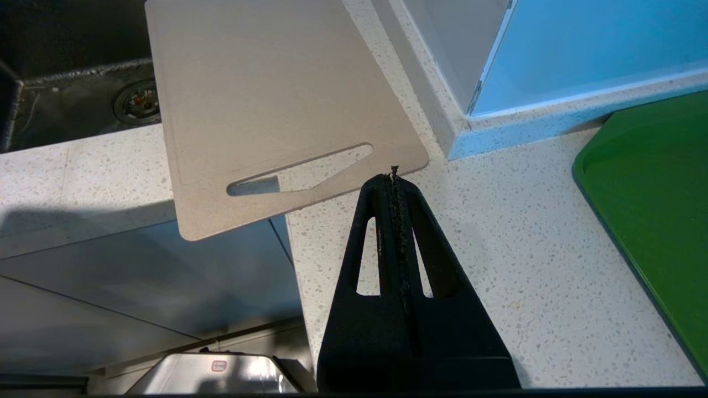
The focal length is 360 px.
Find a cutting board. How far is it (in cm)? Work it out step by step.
Pixel: (279, 98)
Opposite edges: (162, 121), (389, 85)
Apparent span = √((389 - 162)² + (121 - 85)²) = 230 px
Physical span ≈ 25.4 cm
Distance from the camera = focal length · physical span / apparent span = 360 · 25.4 / 230 = 39.8 cm
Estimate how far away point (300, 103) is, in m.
0.395
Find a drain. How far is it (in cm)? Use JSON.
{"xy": [136, 104], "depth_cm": 69.8}
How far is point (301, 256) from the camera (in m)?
0.316
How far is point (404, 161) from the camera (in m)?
0.358
